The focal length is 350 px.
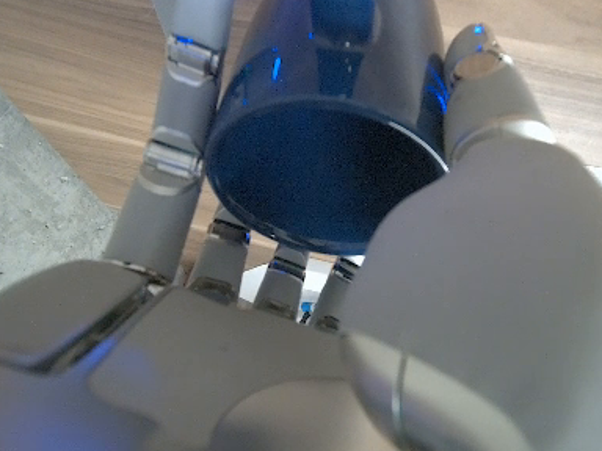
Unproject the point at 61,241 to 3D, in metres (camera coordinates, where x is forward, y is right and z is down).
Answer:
(0.513, -0.323, 0.021)

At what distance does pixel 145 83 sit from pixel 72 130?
151 mm

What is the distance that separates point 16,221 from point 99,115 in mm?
178

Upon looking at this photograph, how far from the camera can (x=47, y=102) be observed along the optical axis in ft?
1.251

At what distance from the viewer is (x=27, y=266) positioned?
1.542 ft

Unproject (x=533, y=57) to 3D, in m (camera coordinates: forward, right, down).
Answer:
(0.198, 0.142, -0.095)

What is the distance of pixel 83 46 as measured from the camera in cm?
30.3

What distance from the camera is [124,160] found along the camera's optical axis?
1.416 feet

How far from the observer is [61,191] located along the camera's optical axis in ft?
1.627

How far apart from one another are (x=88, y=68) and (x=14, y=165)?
0.184 metres

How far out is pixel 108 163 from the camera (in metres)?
0.448

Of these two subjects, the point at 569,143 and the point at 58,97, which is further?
the point at 58,97

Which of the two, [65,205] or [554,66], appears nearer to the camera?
[554,66]

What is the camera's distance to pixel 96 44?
0.297 meters

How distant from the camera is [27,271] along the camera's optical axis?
1.547 feet

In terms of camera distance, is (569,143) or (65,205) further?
(65,205)

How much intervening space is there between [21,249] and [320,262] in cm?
37.1
